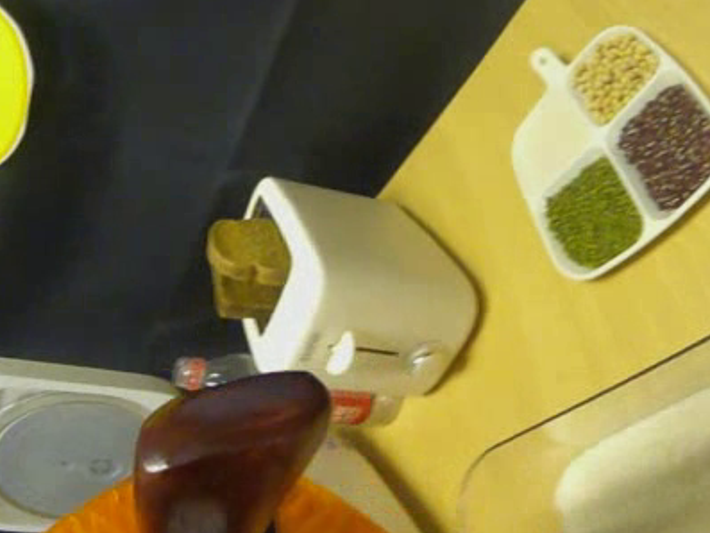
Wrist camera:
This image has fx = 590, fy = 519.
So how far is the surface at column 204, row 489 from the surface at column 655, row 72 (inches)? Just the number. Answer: 15.8
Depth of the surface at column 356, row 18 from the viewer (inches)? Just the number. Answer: 21.5
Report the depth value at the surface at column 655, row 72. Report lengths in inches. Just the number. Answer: 13.5
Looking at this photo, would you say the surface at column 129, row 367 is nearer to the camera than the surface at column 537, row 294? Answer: no
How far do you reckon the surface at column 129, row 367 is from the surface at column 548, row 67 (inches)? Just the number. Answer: 32.2
